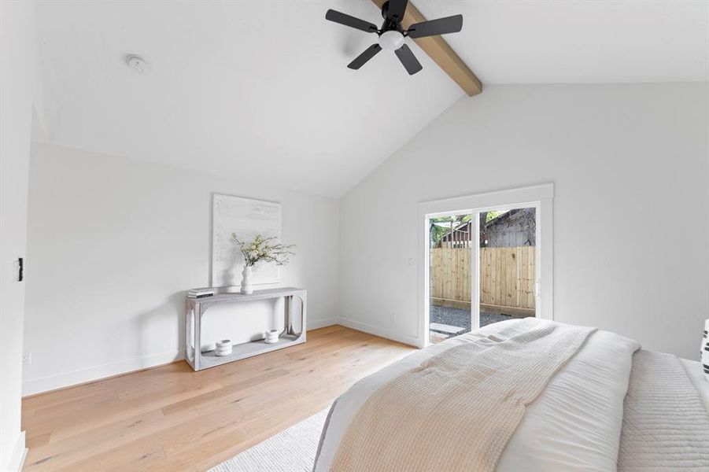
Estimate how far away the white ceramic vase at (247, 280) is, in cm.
357.2
